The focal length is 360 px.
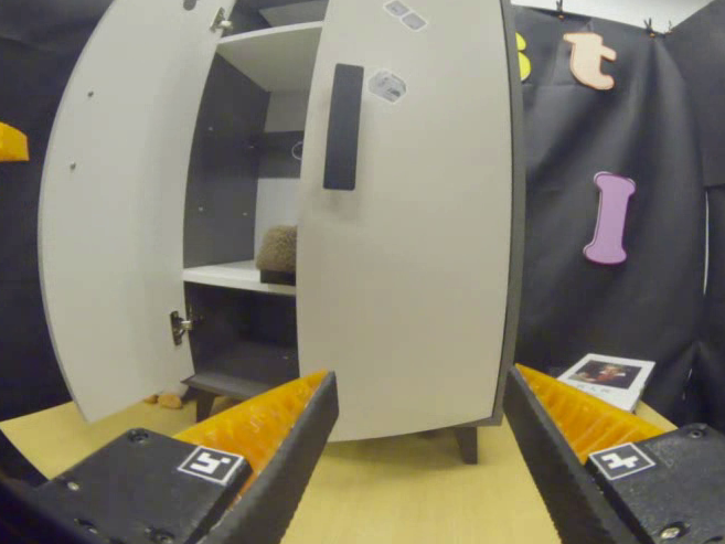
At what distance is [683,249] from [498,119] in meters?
0.90

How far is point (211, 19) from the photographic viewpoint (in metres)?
0.42

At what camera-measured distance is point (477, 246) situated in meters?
0.41

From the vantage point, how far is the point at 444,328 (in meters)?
0.41

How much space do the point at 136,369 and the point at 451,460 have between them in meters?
0.49

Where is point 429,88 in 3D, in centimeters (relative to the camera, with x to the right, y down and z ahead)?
(7.7, -25.4, 37.3)

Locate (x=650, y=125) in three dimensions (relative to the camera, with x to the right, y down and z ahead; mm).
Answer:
(905, -511, 746)

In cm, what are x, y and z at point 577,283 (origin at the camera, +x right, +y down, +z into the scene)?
(61.9, 5.1, 89.0)

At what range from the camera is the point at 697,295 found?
738mm

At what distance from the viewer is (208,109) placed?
0.53 meters

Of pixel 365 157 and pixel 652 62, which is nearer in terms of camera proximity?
pixel 365 157

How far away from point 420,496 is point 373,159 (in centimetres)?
50.4

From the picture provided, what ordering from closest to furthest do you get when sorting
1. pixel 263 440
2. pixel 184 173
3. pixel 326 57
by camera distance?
pixel 263 440 → pixel 326 57 → pixel 184 173

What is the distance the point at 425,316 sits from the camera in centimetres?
40.8

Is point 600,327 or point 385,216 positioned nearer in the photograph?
point 385,216

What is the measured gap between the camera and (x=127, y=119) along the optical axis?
0.35 meters

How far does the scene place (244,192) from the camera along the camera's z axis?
70.9 centimetres

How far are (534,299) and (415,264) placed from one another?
2.264ft

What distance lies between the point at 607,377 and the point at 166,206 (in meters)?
0.85

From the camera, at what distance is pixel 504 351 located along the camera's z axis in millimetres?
432

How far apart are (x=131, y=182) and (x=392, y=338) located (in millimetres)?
413

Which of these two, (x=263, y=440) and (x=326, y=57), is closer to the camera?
(x=263, y=440)

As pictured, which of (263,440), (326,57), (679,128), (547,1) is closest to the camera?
(263,440)
